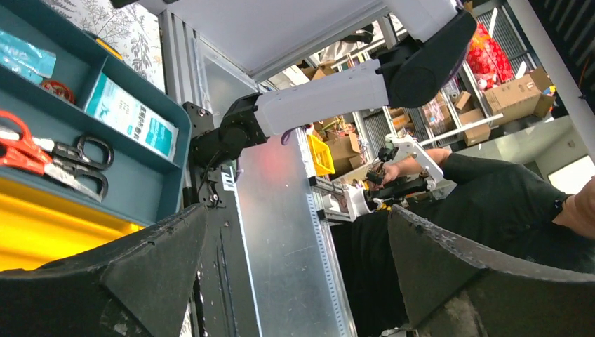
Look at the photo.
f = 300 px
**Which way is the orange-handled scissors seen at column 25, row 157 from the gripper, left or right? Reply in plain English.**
Relative to my fingers, the orange-handled scissors seen at column 25, row 157 is on my left.

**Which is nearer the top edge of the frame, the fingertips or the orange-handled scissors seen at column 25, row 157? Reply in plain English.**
The orange-handled scissors seen at column 25, row 157 is nearer the top of the frame than the fingertips.

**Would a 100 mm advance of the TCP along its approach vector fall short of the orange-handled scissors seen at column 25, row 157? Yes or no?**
no

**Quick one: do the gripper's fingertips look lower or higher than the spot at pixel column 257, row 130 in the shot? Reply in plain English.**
In the shot, the gripper's fingertips appear lower than the spot at pixel column 257, row 130.

